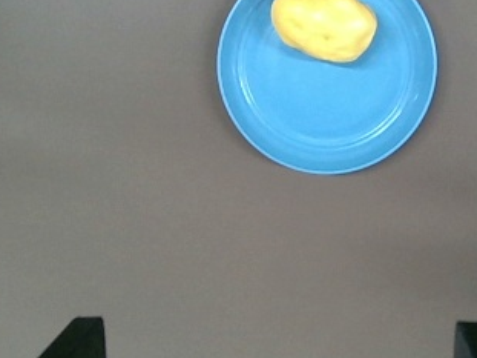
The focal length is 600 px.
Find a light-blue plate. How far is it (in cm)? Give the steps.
Position in the image: (318, 116)
Edge pixels: (218, 63), (436, 63)
Apparent size = 436 - 218 = 218 px
Physical size ≈ 19.8 cm
Depth = focal length · physical size / apparent size = 600 · 19.8 / 218 = 54.5 cm
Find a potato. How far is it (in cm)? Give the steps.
Position in the image: (322, 22)
Edge pixels: (272, 4), (371, 37)
Apparent size = √((371 - 272)² + (37 - 4)²) = 104 px
Physical size ≈ 8.8 cm
Depth = focal length · physical size / apparent size = 600 · 8.8 / 104 = 50.8 cm
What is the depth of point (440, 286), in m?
0.591
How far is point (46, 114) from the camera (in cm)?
57.4
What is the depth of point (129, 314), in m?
0.606
